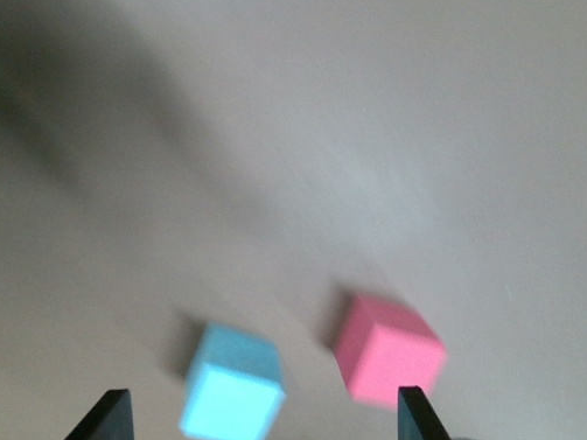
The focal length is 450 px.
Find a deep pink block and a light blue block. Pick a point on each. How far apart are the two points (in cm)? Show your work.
Deep pink block: pixel (388, 349), depth ~ 33.6 cm
Light blue block: pixel (235, 378), depth ~ 32.2 cm
Offset in the image plane ~ 11.3 cm
Depth offset = 33.6 - 32.2 = 1.4 cm
Total distance = sqrt(offset in the image plane**2 + depth offset**2) = sqrt(11.3**2 + 1.4**2) = 11.4 cm
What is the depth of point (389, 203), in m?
0.362
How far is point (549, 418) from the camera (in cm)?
44.1
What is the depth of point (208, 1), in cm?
30.6
